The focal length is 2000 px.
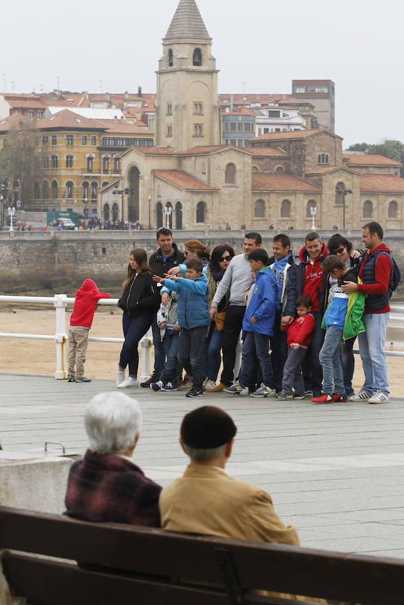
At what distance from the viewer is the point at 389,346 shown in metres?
62.0

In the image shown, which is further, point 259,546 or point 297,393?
point 297,393

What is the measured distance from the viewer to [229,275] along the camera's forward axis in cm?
1811

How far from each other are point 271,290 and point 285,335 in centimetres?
64

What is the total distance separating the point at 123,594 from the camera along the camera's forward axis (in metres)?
5.27

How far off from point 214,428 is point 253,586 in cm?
74

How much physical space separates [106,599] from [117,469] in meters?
0.43

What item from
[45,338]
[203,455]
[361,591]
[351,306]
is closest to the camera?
[361,591]

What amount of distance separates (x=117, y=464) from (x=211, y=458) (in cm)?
30

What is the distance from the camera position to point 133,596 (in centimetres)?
523

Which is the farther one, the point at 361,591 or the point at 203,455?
the point at 203,455

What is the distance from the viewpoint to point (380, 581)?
4.52 metres

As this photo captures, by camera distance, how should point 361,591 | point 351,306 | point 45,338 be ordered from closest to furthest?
point 361,591 → point 351,306 → point 45,338

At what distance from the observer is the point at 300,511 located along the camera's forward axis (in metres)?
9.26

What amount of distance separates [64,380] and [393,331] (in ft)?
182

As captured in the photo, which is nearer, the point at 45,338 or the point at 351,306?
the point at 351,306

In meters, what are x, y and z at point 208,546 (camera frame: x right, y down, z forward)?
(0.02, 0.60, 4.91)

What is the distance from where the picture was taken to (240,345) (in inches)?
725

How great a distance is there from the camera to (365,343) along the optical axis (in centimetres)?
1673

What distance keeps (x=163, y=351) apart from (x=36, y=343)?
44239mm

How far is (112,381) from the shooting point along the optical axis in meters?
19.9

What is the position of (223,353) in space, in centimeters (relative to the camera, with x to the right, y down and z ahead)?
(19, 47, 1841)

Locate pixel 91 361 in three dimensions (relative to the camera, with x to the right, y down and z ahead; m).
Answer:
(-2.92, 1.58, 53.22)
